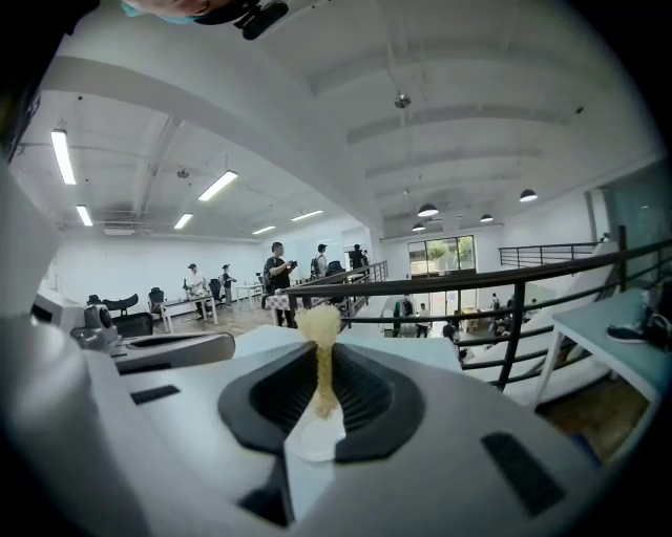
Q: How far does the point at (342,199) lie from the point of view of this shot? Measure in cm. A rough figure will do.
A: around 238 cm
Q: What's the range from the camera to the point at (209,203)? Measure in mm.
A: around 4014 mm
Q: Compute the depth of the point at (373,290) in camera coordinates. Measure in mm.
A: around 921 mm
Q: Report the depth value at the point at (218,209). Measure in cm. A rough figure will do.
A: around 451 cm
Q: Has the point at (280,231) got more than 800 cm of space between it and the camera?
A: no
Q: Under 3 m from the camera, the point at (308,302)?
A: yes
